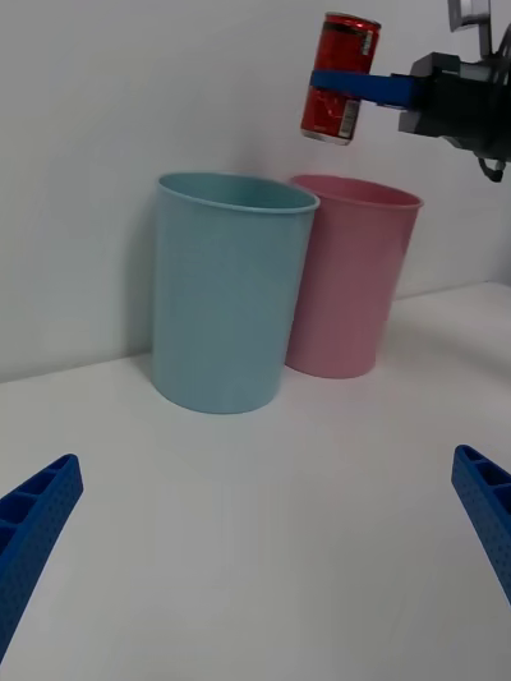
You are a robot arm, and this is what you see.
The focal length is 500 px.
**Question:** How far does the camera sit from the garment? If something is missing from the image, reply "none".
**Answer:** none

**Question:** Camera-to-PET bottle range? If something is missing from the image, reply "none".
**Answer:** none

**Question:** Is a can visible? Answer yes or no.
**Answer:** Yes.

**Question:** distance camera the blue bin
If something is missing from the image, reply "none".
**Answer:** 45.3 cm.

